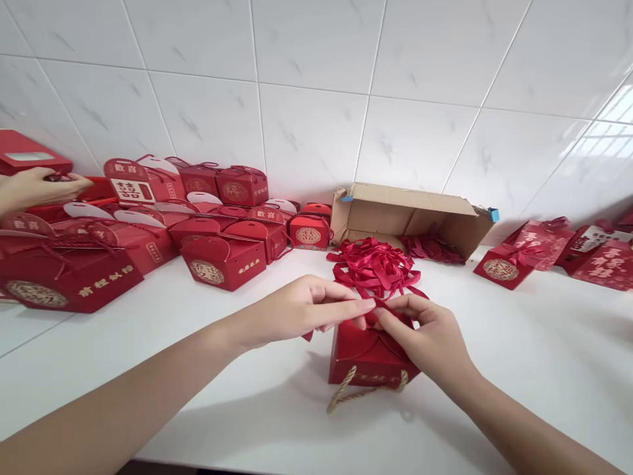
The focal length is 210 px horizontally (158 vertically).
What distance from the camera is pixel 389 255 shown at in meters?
0.437

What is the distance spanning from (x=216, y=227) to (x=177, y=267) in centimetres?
13.6

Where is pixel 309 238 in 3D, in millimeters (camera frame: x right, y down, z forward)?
(-14, 3, 531)

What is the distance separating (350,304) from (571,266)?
741 mm

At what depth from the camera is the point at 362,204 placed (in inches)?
23.39

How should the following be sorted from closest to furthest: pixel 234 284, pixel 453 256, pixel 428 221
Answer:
pixel 234 284 → pixel 453 256 → pixel 428 221

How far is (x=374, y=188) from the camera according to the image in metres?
0.507

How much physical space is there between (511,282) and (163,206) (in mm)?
812

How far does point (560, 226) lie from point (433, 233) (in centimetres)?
29.9

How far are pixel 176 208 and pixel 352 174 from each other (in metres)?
0.436

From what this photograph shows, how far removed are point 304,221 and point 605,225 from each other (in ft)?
2.562

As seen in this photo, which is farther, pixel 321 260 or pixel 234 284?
pixel 321 260

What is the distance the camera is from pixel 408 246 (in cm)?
55.3

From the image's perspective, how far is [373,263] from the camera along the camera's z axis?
0.424 m

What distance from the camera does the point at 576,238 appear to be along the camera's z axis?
1.556ft

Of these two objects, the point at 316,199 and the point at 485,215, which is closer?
the point at 485,215

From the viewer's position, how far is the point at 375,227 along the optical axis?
0.650 meters

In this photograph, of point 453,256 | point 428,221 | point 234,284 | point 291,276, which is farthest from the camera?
point 428,221

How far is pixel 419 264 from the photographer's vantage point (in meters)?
0.500

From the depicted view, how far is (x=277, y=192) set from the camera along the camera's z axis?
657 millimetres

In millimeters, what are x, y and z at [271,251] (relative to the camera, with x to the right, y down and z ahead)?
(-93, 40, 469)

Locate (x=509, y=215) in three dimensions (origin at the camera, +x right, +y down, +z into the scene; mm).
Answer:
(581, -89, 546)
